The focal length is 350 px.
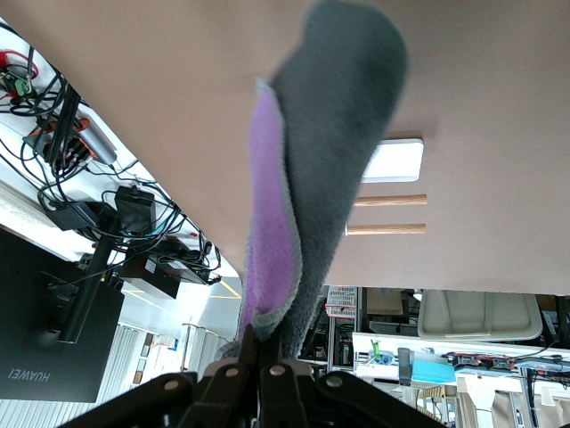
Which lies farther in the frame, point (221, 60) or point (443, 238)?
point (443, 238)

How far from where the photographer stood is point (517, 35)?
365 mm

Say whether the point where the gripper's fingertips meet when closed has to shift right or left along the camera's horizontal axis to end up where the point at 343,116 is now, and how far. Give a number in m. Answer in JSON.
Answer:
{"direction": "right", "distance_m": 0.038}

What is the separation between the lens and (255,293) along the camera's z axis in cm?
15.2

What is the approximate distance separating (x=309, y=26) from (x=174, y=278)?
1190mm

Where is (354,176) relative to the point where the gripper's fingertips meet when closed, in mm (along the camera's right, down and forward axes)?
(43, -78, 1)

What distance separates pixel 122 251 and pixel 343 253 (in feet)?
2.042

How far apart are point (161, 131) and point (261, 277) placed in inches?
19.58

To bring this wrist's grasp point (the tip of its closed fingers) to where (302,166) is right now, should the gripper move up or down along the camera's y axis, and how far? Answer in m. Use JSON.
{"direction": "up", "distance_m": 0.082}

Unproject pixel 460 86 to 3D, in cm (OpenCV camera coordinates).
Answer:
(21.7, -16.0, 42.7)

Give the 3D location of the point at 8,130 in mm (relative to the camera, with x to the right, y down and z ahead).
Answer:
(-519, -158, 636)

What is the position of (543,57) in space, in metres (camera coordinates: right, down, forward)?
(0.287, -0.176, 0.382)

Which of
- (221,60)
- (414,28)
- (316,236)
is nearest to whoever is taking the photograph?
(316,236)

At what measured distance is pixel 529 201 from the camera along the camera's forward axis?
60.3cm

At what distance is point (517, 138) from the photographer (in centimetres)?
48.6

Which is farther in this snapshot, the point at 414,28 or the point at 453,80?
the point at 453,80

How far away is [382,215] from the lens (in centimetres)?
70.4

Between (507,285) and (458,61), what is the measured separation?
751mm

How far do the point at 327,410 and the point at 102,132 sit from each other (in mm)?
658

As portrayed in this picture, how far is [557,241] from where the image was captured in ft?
2.299

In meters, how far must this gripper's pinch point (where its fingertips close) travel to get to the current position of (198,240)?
0.876

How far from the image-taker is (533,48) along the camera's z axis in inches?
14.74

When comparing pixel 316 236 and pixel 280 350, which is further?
pixel 316 236

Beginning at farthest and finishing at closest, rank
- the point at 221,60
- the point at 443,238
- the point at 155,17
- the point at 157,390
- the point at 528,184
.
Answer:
1. the point at 443,238
2. the point at 528,184
3. the point at 221,60
4. the point at 155,17
5. the point at 157,390

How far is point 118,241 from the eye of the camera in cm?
95.2

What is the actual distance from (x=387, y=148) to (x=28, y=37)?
51.6 centimetres

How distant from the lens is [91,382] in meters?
1.021
